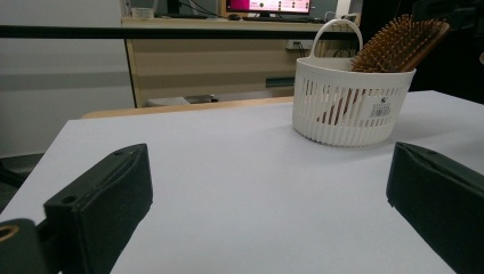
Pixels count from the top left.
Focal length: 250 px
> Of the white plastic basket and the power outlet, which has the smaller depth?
the white plastic basket
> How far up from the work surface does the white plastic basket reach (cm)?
roughly 10.0 centimetres
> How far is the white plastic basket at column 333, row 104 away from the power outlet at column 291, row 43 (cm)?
roughly 135.2 centimetres
